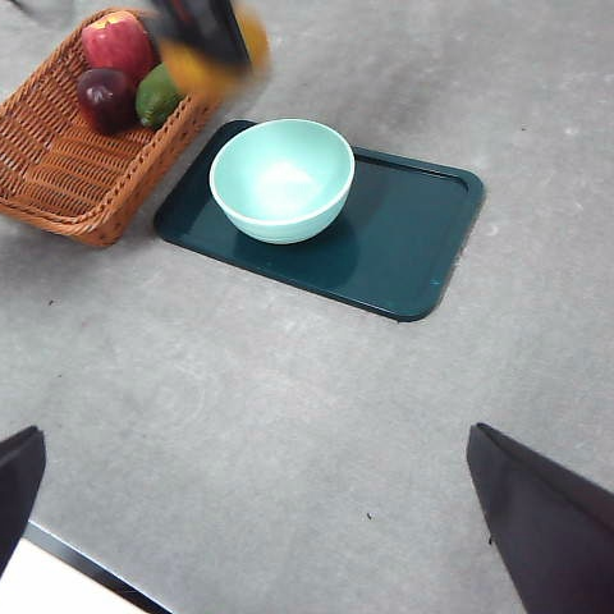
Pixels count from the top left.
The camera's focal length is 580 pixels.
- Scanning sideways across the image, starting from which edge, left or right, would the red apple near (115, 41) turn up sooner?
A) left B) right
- A)
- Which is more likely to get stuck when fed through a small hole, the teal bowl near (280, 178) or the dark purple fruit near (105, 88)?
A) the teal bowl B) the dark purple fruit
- A)
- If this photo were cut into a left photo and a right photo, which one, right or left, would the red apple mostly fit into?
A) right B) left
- B)
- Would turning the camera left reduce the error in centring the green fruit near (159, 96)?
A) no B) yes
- B)
